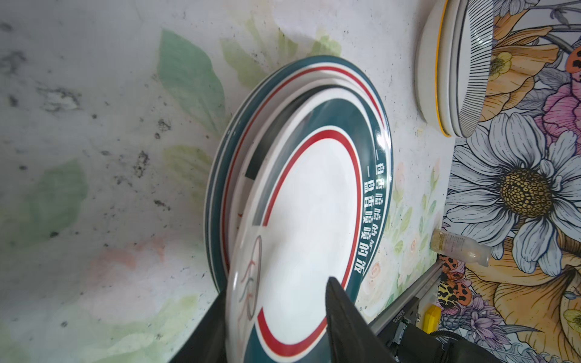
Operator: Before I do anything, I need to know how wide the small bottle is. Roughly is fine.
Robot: ~48 mm
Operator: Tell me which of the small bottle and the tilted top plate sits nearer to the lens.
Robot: the tilted top plate
